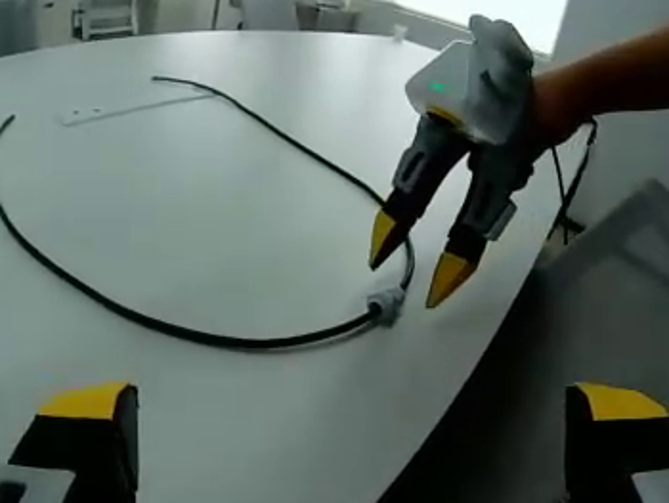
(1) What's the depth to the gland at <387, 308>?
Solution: 31 centimeters
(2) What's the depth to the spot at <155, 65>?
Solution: 77 centimeters
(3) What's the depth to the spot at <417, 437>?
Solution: 23 centimeters
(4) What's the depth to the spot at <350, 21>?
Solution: 261 centimeters
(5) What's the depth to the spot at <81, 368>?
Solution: 22 centimeters
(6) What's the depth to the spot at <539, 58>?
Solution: 201 centimeters
